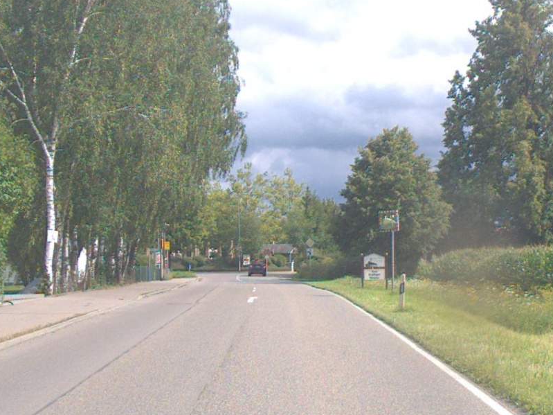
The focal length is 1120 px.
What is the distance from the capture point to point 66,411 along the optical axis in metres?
10.7

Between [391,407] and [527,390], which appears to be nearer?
[391,407]

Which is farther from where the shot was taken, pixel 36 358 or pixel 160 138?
pixel 160 138

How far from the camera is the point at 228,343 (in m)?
18.5

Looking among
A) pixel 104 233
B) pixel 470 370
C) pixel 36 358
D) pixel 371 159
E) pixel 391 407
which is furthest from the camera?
pixel 371 159

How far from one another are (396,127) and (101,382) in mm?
67693

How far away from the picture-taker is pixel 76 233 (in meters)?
43.8

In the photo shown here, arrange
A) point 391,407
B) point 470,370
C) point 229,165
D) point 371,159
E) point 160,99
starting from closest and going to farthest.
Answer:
1. point 391,407
2. point 470,370
3. point 160,99
4. point 229,165
5. point 371,159

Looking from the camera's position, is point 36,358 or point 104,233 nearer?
point 36,358

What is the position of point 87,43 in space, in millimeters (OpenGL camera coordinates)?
(-6201, 5127, -37480)

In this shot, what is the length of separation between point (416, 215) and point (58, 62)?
4106 cm

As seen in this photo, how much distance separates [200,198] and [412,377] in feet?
146

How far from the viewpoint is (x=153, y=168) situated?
39.0m

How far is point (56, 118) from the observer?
3810cm

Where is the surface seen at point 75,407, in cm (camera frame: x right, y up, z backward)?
(-197, -188, -1109)

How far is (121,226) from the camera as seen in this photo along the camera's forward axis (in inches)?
2022

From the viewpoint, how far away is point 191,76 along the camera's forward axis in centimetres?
4203

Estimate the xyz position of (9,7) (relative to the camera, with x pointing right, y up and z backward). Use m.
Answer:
(-8.47, 6.04, -36.36)

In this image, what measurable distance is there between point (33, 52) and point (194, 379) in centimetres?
2622

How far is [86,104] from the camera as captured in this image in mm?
36986

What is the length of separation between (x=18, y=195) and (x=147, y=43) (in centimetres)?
1197

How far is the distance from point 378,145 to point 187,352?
206ft

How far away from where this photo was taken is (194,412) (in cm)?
1059
